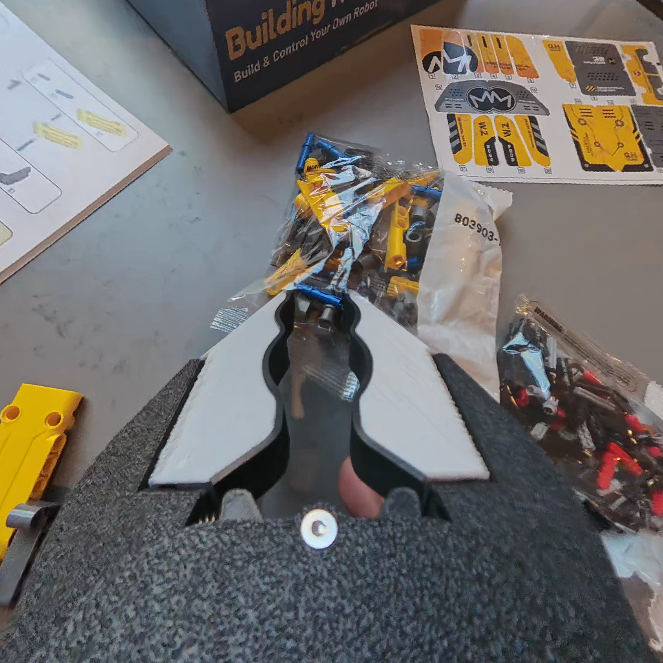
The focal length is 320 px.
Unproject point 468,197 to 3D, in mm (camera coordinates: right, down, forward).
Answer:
(67, -66, 156)

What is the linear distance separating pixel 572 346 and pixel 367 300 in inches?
4.69

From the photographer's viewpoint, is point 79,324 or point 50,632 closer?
point 50,632

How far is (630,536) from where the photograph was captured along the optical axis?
142 mm

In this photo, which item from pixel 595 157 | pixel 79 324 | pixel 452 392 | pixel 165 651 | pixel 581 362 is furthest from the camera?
pixel 595 157

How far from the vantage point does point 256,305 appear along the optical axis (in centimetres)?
13.9

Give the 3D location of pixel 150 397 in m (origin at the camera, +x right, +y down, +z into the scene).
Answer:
(-0.082, 0.029, 0.140)

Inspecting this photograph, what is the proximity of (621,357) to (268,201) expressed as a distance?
20.9 cm

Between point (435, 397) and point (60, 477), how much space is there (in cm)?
15.2

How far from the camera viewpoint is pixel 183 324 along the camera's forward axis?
150 mm

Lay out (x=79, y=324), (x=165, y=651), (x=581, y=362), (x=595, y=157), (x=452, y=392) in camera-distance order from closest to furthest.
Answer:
(x=165, y=651), (x=452, y=392), (x=79, y=324), (x=581, y=362), (x=595, y=157)

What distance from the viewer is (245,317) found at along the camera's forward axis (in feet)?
0.454

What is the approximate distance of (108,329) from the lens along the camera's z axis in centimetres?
14.5

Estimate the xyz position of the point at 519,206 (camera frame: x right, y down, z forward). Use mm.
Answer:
(113, -76, 193)

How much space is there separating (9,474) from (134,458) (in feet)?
0.320

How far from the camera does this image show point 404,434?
73mm

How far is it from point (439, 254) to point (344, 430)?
9.1 centimetres

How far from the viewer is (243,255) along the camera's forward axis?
0.163 metres

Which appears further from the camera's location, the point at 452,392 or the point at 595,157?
the point at 595,157

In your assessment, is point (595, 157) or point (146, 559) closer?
point (146, 559)

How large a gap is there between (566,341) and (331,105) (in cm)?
19.1

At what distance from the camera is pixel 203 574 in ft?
0.153

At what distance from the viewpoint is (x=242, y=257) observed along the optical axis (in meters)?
0.162
